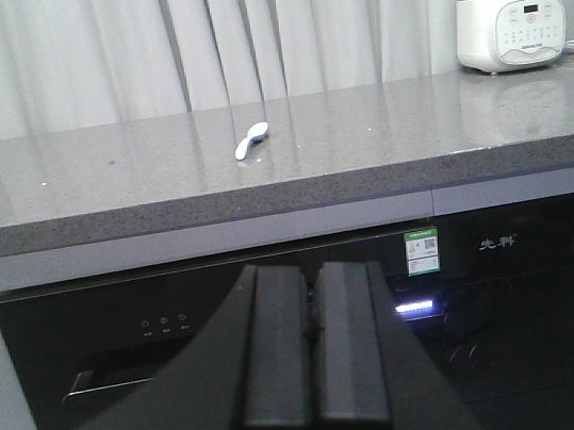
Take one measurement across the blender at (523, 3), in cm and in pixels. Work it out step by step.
Physical size ≈ 21.4 cm
Opposite edges: (457, 3), (561, 3)
Size in the image = 561 − 457 = 104 px
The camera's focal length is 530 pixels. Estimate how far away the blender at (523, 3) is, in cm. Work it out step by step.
Distance from the camera = focal length × physical size / size in the image = 530 × 21.4 / 104 = 109.1 cm
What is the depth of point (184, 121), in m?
1.174
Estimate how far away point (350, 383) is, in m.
0.078
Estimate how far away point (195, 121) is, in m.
1.156
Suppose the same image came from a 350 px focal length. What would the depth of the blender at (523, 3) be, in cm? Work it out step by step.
Distance from the camera = focal length × physical size / size in the image = 350 × 21.4 / 104 = 72.0 cm
